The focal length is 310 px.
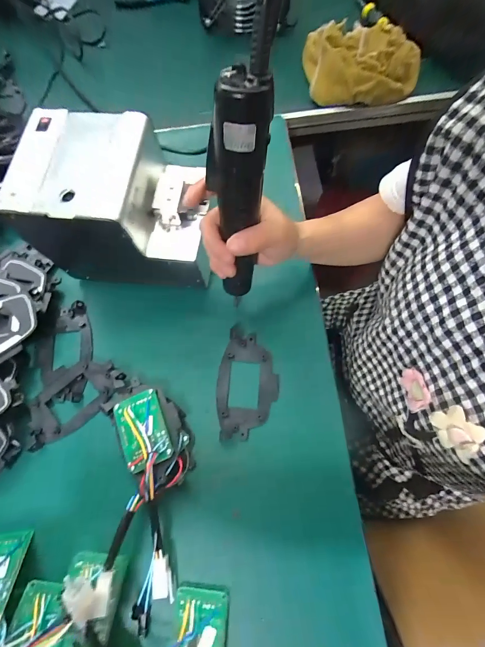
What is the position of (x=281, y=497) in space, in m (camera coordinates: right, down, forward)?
(0.044, 0.193, 0.346)

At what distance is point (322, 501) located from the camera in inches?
13.44

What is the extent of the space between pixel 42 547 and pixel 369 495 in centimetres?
43.3

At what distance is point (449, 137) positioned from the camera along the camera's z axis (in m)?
0.236

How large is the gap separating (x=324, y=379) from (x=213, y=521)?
205mm

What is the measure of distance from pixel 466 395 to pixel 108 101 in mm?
846

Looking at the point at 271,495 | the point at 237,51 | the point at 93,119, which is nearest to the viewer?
the point at 93,119

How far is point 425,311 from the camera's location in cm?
26.7

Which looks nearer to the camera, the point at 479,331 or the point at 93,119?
the point at 479,331

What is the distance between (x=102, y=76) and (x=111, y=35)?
0.087 meters

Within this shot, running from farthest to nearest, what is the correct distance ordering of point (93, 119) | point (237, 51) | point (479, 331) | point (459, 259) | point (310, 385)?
point (237, 51)
point (310, 385)
point (93, 119)
point (459, 259)
point (479, 331)

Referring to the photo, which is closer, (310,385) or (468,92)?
(468,92)

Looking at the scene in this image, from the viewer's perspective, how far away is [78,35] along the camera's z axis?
56.0cm

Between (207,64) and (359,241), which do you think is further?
(207,64)

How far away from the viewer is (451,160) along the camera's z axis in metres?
0.238

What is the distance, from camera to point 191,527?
1.070ft

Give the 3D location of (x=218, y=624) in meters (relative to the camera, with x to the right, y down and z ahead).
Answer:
(-0.022, 0.279, 0.290)

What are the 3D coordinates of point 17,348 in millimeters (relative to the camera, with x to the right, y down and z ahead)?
(-258, 29, 358)

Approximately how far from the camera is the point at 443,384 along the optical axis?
25.7 centimetres

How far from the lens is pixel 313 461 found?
1.206ft

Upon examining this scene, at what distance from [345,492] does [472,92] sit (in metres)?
0.380

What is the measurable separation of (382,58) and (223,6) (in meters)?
0.279

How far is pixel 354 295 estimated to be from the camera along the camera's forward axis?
0.563 metres
